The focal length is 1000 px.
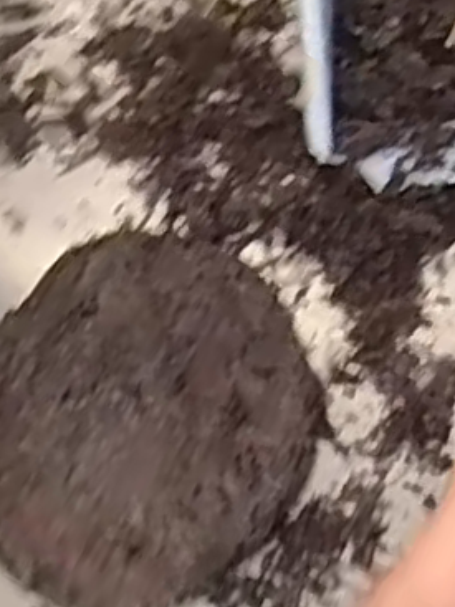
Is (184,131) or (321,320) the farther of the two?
(184,131)

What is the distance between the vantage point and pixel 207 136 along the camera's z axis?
0.647m

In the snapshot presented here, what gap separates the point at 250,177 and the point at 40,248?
0.443 ft

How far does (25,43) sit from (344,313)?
29.8 centimetres

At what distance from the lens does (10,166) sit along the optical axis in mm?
645

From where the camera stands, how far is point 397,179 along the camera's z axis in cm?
59.2

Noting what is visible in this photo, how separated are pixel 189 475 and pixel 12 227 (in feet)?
0.641

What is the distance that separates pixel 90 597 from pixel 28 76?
348mm

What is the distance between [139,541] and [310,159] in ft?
0.794

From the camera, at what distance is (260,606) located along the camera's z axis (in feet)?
1.724

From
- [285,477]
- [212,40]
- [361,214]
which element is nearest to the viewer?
[285,477]

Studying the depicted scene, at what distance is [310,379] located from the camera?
0.561 m

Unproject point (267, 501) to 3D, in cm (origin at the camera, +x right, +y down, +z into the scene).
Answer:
(2.1, 9.9, 52.2)

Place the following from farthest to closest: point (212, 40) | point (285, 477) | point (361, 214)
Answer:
point (212, 40), point (361, 214), point (285, 477)

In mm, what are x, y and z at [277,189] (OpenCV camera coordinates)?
(31, -71, 616)

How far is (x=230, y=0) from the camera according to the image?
2.238 ft

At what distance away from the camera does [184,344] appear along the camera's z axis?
1.830 feet

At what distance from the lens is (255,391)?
55.2 centimetres

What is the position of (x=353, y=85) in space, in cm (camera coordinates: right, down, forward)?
(7.9, -13.8, 61.6)

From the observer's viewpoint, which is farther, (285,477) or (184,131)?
(184,131)

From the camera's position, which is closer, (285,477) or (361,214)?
(285,477)

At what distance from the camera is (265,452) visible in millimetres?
539

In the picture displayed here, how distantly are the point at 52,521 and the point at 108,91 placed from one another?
27.5 centimetres
